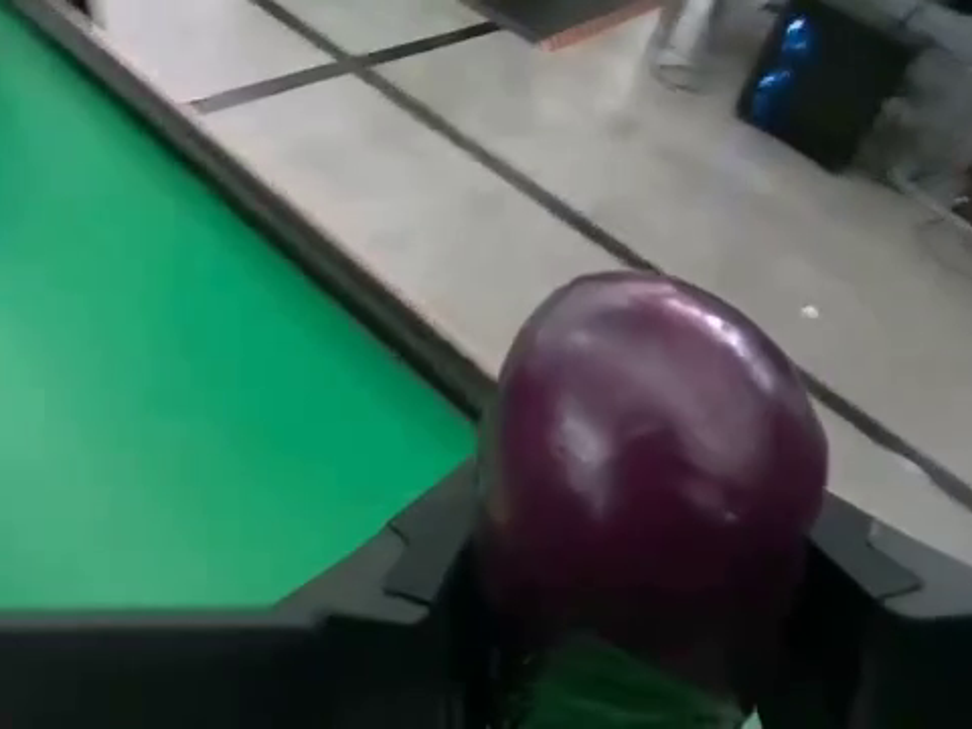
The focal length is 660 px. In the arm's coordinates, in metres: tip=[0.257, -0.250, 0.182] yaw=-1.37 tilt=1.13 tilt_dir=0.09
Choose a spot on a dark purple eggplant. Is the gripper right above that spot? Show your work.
Dark purple eggplant: at (653, 448)
Spot straight below the gripper: (592, 476)
Gap right in the image ≈ -0.008 m, after correcting for the viewing angle (in raw pixels, the point is right of the landing spot)
Gap up in the image ≈ -0.023 m, after correcting for the viewing angle (in raw pixels, the point is above the landing spot)
Image right, in the arm's axes = (cos(yaw), sin(yaw)) = (cos(-1.37), sin(-1.37)) = (0.199, -0.980)
Image up, in the arm's axes = (-sin(yaw), cos(yaw)) = (0.980, 0.199)
Move = gap right · image right + gap up · image up = -0.008 · (0.199, -0.980) + (-0.023) · (0.980, 0.199) = (-0.024, 0.003) m
Goal = tip + move = (0.257, -0.250) + (-0.024, 0.003) = (0.233, -0.247) m
Length of the move = √((-0.024)² + 0.003²) = 0.024 m
Lined up (within 0.02 m)? 0.024 ≥ 0.02, so no
